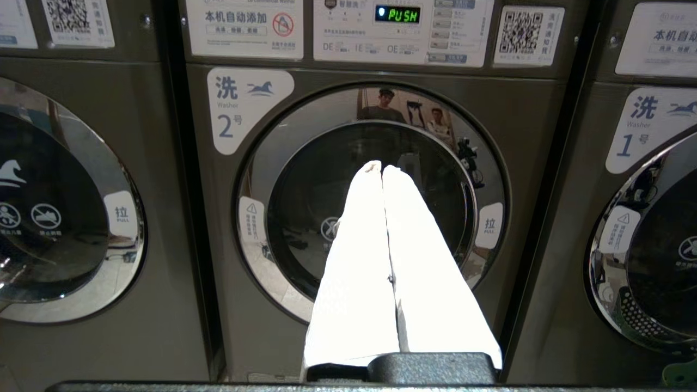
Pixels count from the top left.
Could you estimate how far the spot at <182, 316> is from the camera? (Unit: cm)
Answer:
83.3 cm.
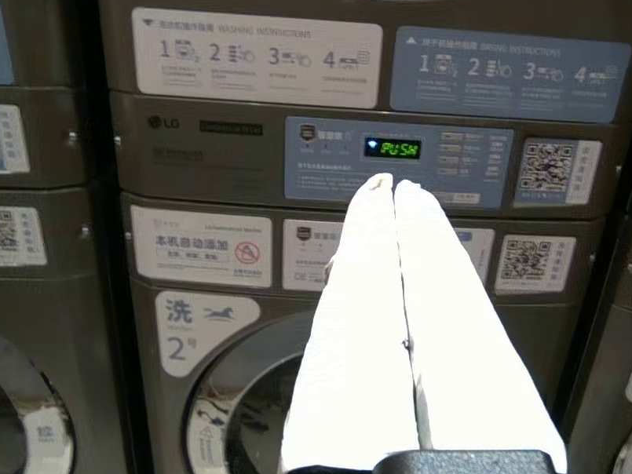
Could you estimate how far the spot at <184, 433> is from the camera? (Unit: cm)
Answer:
85.3 cm.
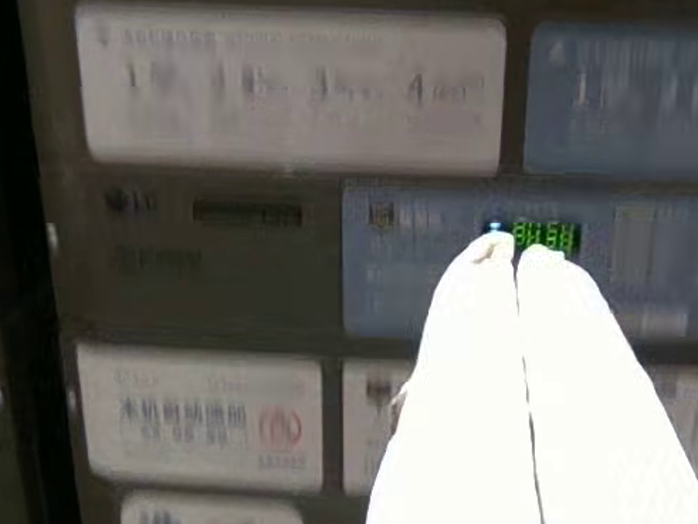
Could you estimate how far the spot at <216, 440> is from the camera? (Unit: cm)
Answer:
72.6 cm.
